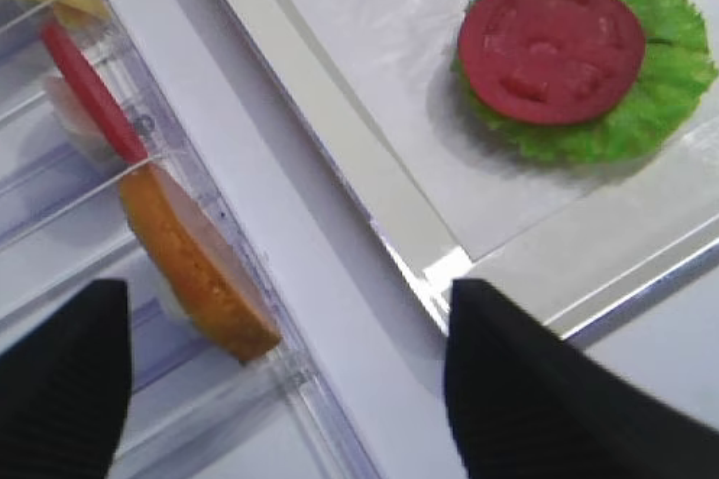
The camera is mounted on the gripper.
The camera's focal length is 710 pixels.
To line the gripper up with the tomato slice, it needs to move 126 mm to the right.
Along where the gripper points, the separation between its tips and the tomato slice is 231 mm.
